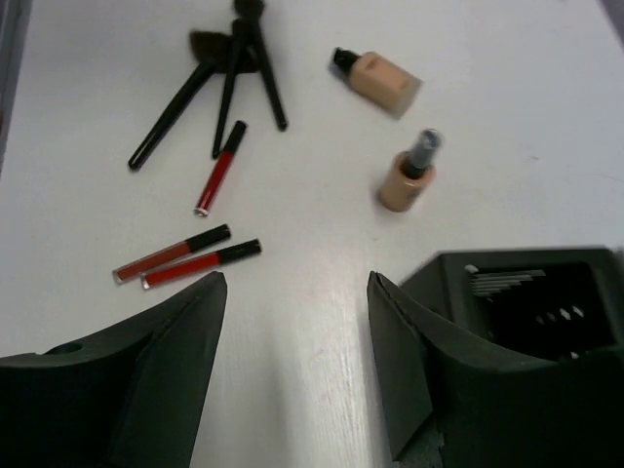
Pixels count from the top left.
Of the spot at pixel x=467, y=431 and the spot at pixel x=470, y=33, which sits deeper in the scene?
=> the spot at pixel x=470, y=33
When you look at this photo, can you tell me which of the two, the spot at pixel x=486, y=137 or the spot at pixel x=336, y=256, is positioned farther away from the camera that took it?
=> the spot at pixel x=486, y=137
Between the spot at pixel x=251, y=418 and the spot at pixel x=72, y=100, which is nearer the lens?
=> the spot at pixel x=251, y=418
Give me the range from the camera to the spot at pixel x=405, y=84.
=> 0.382 meters
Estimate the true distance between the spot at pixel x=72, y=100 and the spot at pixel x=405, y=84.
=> 0.338 meters
